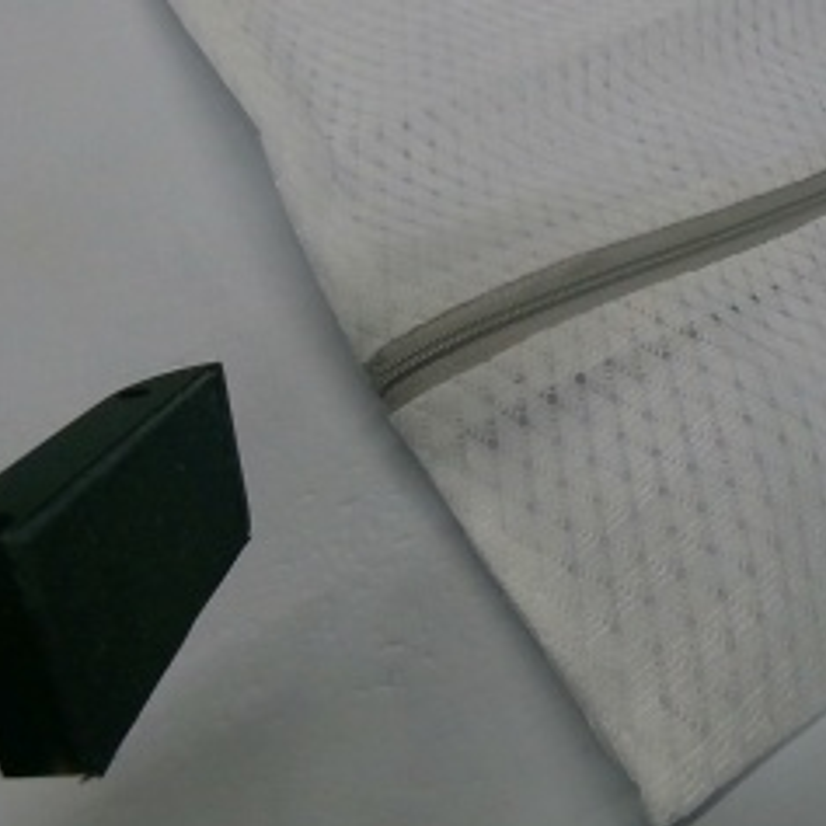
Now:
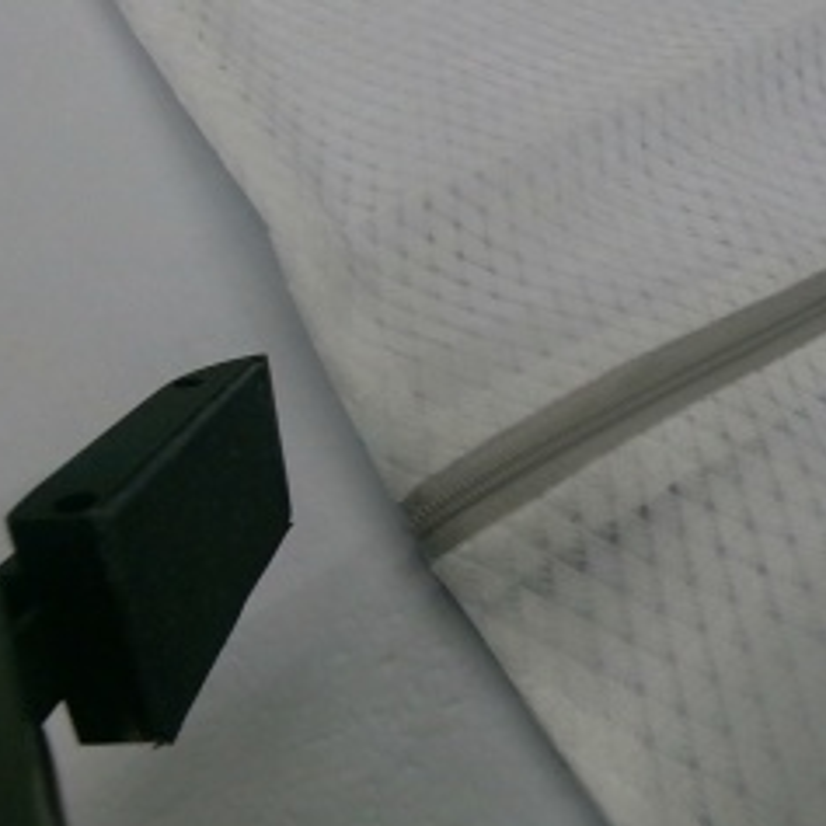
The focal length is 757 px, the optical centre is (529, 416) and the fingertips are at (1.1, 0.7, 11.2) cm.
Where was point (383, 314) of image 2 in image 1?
[359, 213]
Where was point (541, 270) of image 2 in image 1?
[505, 183]
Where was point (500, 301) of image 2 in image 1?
[464, 207]
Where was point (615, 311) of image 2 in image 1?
[568, 218]
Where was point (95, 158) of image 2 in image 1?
[107, 80]
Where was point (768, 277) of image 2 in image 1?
[711, 196]
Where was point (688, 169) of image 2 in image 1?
[646, 106]
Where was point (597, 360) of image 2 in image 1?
[548, 253]
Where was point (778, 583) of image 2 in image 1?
[699, 441]
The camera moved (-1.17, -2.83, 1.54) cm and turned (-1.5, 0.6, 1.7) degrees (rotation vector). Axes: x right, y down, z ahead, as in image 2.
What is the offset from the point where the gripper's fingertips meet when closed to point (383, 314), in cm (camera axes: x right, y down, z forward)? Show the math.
In image 1: (359, 213)
Lens distortion: small
Without the rotation = (359, 213) rotated by (1.5, -0.6, -1.7) degrees = (343, 196)
Shift in y = 196 - 314 = -118 px
Pixels from centre = 196 - 416 = -220 px
Depth = (focal length * move down - pixels from centre * move ahead) / shift = (757 * (-2.83) - (-220) * 1.54) / (-118) = (-2142.31 - (-338.8)) / (-118) = -1803.51 / (-118) = 15.3 cm
Right of the camera = (x - centre x) * depth / focal length = (383 - 529) * 15.3 / 757 = -3.0 cm
Down from the camera = (y - centre y) * depth / focal length = (314 - 416) * 15.3 / 757 = -2.1 cm
Offset = (right, down, depth) - fingertips = (-3.0, -2.1, 15.3) - (1.1, 0.7, 11.2) = (-4.1, -2.8, 4.1) cm
Would closing now pinch that exact spot? no
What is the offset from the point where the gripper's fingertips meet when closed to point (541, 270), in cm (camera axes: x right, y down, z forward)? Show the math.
In image 1: (505, 183)
Lens distortion: small
Without the rotation = (505, 183) rotated by (1.5, -0.6, -1.7) degrees = (490, 162)
Shift in y = 162 - 270 = -108 px
Pixels from centre = 162 - 416 = -254 px
Depth = (focal length * move down - pixels from centre * move ahead) / shift = (757 * (-2.83) - (-254) * 1.54) / (-108) = (-2142.31 - (-391.16)) / (-108) = -1751.15 / (-108) = 16.2 cm
Right of the camera = (x - centre x) * depth / focal length = (541 - 529) * 16.2 / 757 = 0.3 cm
Down from the camera = (y - centre y) * depth / focal length = (270 - 416) * 16.2 / 757 = -3.1 cm
Offset = (right, down, depth) - fingertips = (0.3, -3.1, 16.2) - (1.1, 0.7, 11.2) = (-0.8, -3.8, 5.0) cm
Would closing now pinch that exact spot? no
